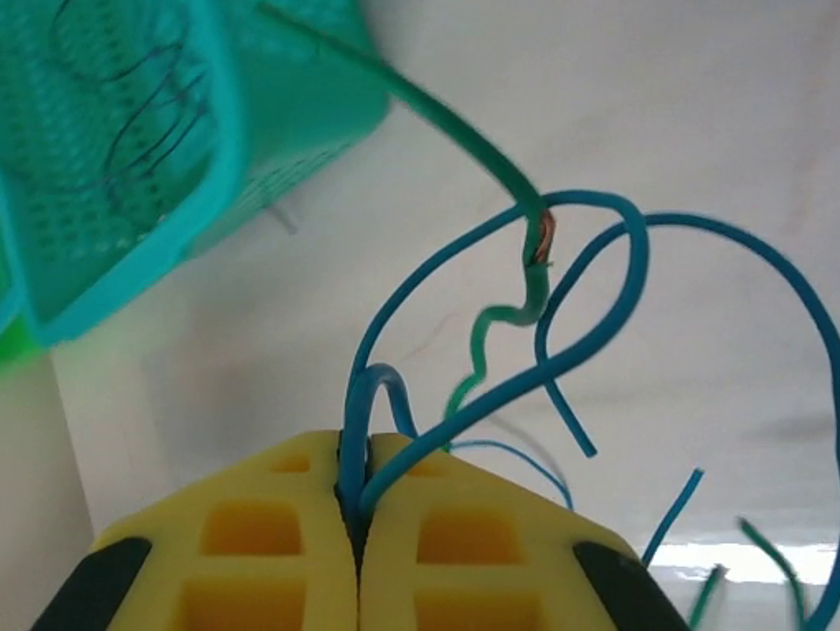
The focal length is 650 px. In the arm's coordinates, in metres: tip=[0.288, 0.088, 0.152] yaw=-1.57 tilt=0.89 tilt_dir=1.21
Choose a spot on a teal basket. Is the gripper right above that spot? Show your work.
Teal basket: pixel (114, 111)
Going straight down, the gripper lands at: (734, 292)
Gap right in the image ≈ -0.362 m
Gap up in the image ≈ 0.049 m
Image right, in the arm's axes = (cos(yaw), sin(yaw)) = (cos(-1.57), sin(-1.57)) = (0.001, -1.000)
Image up, in the arm's axes = (-sin(yaw), cos(yaw)) = (1.000, 0.001)
Move = gap right × image right + gap up × image up = -0.362 × (0.001, -1.000) + 0.049 × (1.000, 0.001) = (0.049, 0.362) m
Goal = tip + move = (0.288, 0.088) + (0.049, 0.362) = (0.337, 0.450) m
Distance to move = √(0.049² + 0.362²) = 0.365 m
Lined up (within 0.02 m)? 0.365 ≥ 0.02, so no
